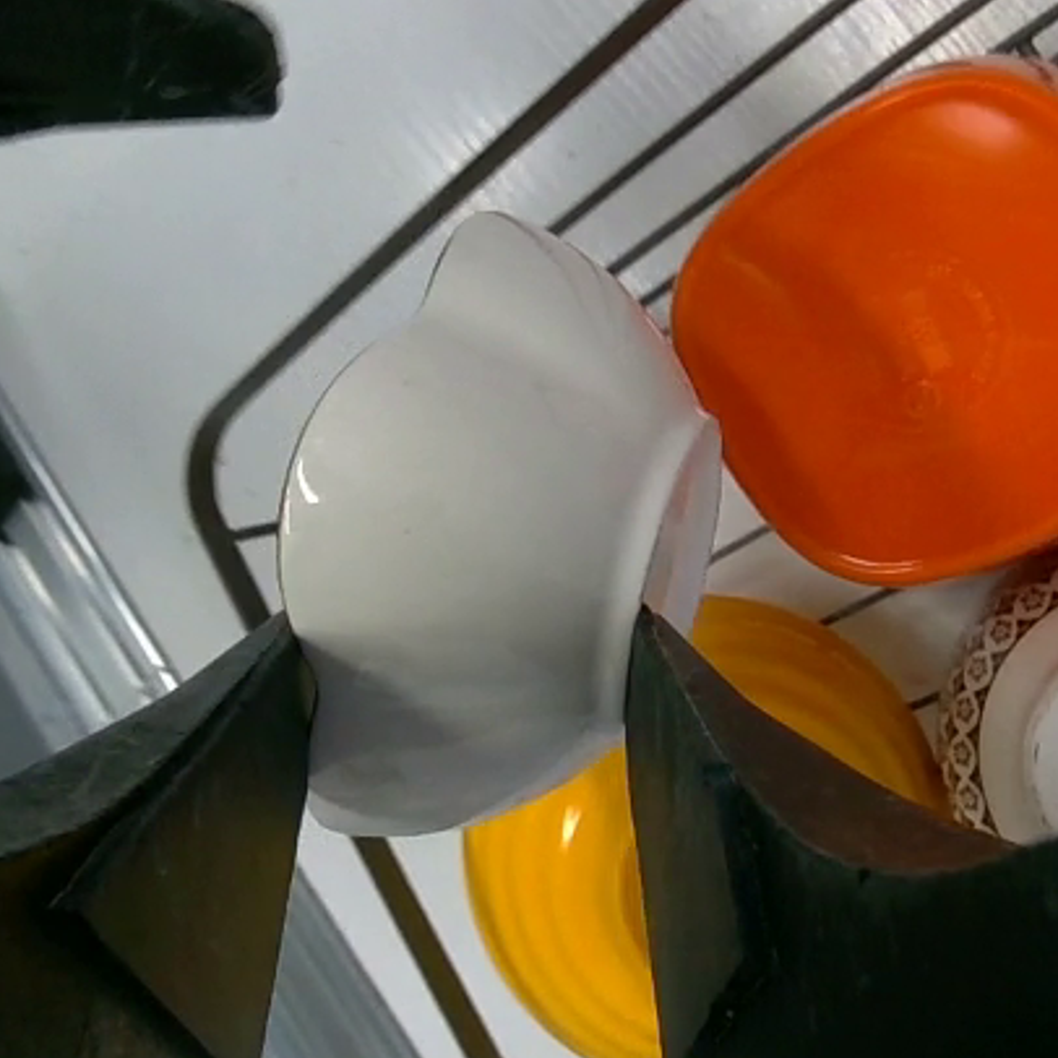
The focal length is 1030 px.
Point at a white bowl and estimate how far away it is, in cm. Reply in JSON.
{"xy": [504, 475], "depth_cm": 12.9}
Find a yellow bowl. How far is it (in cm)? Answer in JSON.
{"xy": [551, 866], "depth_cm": 23.6}
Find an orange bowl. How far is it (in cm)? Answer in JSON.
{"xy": [944, 324], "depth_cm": 18.0}
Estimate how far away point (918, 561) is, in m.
0.19
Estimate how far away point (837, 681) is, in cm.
25.0
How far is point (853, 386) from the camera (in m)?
0.19
